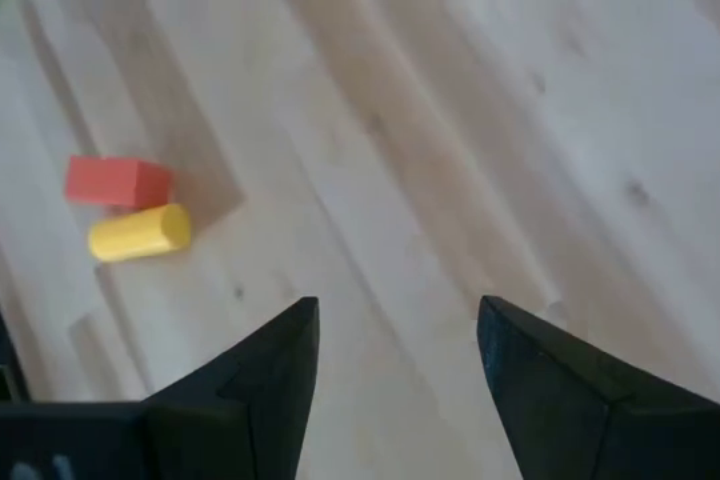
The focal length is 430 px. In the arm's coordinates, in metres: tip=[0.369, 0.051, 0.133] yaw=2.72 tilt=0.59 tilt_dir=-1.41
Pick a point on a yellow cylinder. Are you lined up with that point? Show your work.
Yellow cylinder: pixel (144, 234)
Going straight down, the gripper lands at: (466, 306)
Gap right in the image ≈ -0.195 m
Gap up in the image ≈ 0.045 m
Image right, in the arm's axes = (cos(yaw), sin(yaw)) = (cos(2.72), sin(2.72)) = (-0.912, 0.409)
Image up, in the arm's axes = (-sin(yaw), cos(yaw)) = (-0.409, -0.912)
Move = gap right · image right + gap up · image up = -0.195 · (-0.912, 0.409) + 0.045 · (-0.409, -0.912) = (0.159, -0.121) m
New position = tip + move = (0.369, 0.051) + (0.159, -0.121) = (0.528, -0.070) m
Distance to move = √(0.159² + (-0.121)²) = 0.200 m
Lined up (within 0.02 m)? 0.200 ≥ 0.02, so no
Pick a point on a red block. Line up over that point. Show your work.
Red block: pixel (115, 180)
Going straight down, the gripper lands at: (466, 306)
Gap right in the image ≈ -0.216 m
Gap up in the image ≈ 0.080 m
Image right, in the arm's axes = (cos(yaw), sin(yaw)) = (cos(2.72), sin(2.72)) = (-0.912, 0.409)
Image up, in the arm's axes = (-sin(yaw), cos(yaw)) = (-0.409, -0.912)
Move = gap right · image right + gap up · image up = -0.216 · (-0.912, 0.409) + 0.080 · (-0.409, -0.912) = (0.164, -0.161) m
New position = tip + move = (0.369, 0.051) + (0.164, -0.161) = (0.533, -0.110) m
Distance to move = √(0.164² + (-0.161)²) = 0.230 m
Lined up to begin with (within 0.02 m)? 0.230 ≥ 0.02, so no
